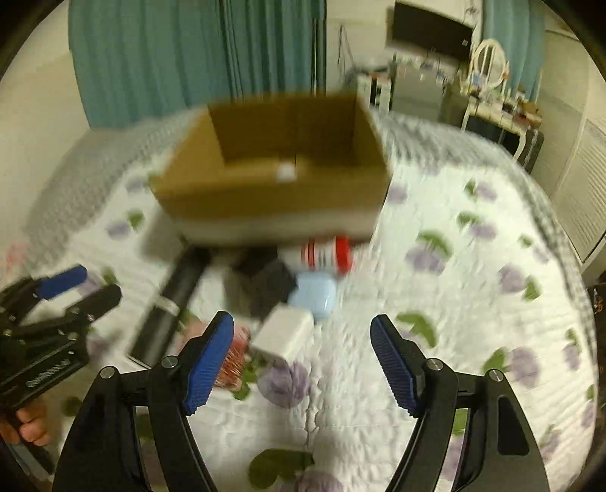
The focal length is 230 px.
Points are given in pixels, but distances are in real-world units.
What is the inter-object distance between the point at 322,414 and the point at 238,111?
36.6 centimetres

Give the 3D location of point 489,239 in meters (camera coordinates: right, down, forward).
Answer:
(0.249, -0.020, 0.239)

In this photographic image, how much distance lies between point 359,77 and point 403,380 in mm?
1832

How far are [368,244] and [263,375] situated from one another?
18.0 cm

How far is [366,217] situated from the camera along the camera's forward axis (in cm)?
21.5

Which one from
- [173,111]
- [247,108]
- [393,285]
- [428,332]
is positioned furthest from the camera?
[173,111]

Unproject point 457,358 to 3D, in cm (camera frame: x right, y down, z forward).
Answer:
(14.0, 9.4, 16.2)

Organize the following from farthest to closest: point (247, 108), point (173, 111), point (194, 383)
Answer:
point (173, 111) > point (247, 108) > point (194, 383)

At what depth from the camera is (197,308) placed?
227mm

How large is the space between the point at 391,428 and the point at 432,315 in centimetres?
12.2

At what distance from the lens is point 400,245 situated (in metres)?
0.257

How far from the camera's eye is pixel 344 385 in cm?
16.0

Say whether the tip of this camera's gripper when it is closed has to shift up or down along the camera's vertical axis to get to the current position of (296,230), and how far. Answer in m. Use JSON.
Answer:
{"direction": "up", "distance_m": 0.060}

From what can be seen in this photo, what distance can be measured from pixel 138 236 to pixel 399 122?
55.1 cm

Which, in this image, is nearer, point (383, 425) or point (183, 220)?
point (383, 425)

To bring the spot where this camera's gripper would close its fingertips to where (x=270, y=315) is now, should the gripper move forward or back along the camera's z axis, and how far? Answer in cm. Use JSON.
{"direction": "forward", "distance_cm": 8.0}

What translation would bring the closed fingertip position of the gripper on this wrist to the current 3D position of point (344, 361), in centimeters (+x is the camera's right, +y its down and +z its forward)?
(3.4, 5.4, 5.1)

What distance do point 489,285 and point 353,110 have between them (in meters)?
0.289

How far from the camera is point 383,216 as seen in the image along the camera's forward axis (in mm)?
286

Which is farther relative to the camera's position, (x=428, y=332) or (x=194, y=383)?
(x=428, y=332)

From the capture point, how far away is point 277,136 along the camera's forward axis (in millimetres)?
322

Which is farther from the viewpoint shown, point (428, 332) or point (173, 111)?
point (173, 111)

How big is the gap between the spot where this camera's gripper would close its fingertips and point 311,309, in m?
0.088

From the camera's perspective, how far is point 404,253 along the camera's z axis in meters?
0.250

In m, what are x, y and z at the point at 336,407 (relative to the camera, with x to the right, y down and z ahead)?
(0.024, 0.112, 0.144)

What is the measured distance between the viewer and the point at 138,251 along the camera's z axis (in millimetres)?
247

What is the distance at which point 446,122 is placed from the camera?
157.8 centimetres
